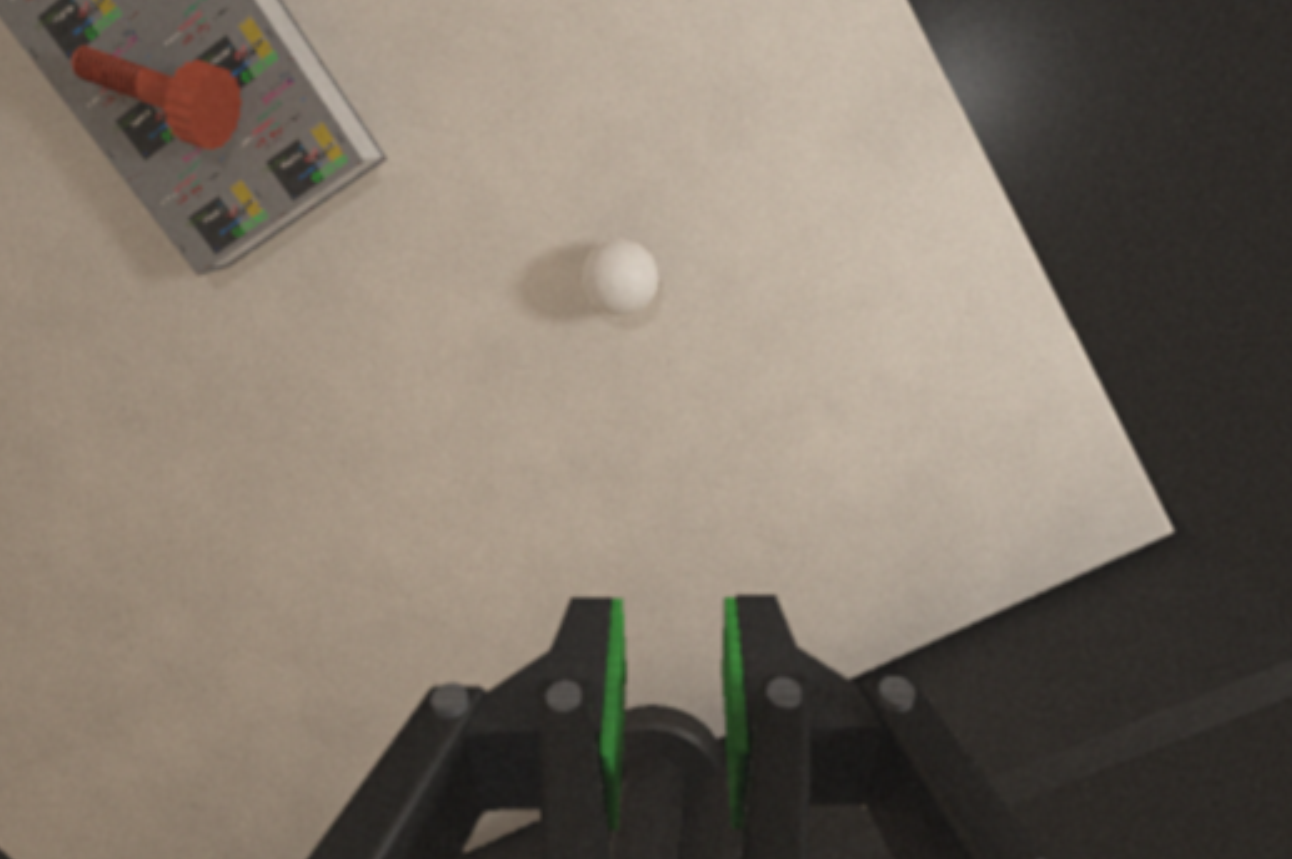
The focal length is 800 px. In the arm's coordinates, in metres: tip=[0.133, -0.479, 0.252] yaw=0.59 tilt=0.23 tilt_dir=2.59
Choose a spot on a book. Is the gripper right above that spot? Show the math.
Book: at (166, 6)
Going straight down, the gripper lands at: (729, 275)
Gap right in the picture ≈ -0.272 m
Gap up in the picture ≈ 0.129 m
Picture right, in the arm's axes = (cos(yaw), sin(yaw)) = (cos(0.59), sin(0.59)) = (0.831, 0.556)
Picture up, in the arm's axes = (-sin(yaw), cos(yaw)) = (-0.556, 0.831)
Move = gap right · picture right + gap up · picture up = -0.272 · (0.831, 0.556) + 0.129 · (-0.556, 0.831) = (-0.298, -0.044) m
Target = tip + move = (0.133, -0.479) + (-0.298, -0.044) = (-0.165, -0.523) m
Length of the move = √((-0.298)² + (-0.044)²) = 0.301 m
Lined up (within 0.02 m)? 0.301 ≥ 0.02, so no
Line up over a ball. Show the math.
Ball: at (621, 278)
Going straight down, the gripper lands at: (729, 275)
Gap right in the picture ≈ -0.054 m
Gap up in the picture ≈ 0.005 m
Picture right, in the arm's axes = (cos(yaw), sin(yaw)) = (cos(0.59), sin(0.59)) = (0.831, 0.556)
Picture up, in the arm's axes = (-sin(yaw), cos(yaw)) = (-0.556, 0.831)
Move = gap right · picture right + gap up · picture up = -0.054 · (0.831, 0.556) + 0.005 · (-0.556, 0.831) = (-0.048, -0.026) m
Target = tip + move = (0.133, -0.479) + (-0.048, -0.026) = (0.085, -0.505) m
Length of the move = √((-0.048)² + (-0.026)²) = 0.055 m
Lined up before the move (within 0.02 m)? 0.055 ≥ 0.02, so no
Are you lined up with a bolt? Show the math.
Bolt: at (186, 98)
Going straight down, the gripper lands at: (729, 275)
Gap right in the picture ≈ -0.245 m
Gap up in the picture ≈ 0.087 m
Picture right, in the arm's axes = (cos(yaw), sin(yaw)) = (cos(0.59), sin(0.59)) = (0.831, 0.556)
Picture up, in the arm's axes = (-sin(yaw), cos(yaw)) = (-0.556, 0.831)
Move = gap right · picture right + gap up · picture up = -0.245 · (0.831, 0.556) + 0.087 · (-0.556, 0.831) = (-0.252, -0.064) m
Target = tip + move = (0.133, -0.479) + (-0.252, -0.064) = (-0.119, -0.543) m
Length of the move = √((-0.252)² + (-0.064)²) = 0.260 m
Lined up (within 0.02 m)? 0.260 ≥ 0.02, so no
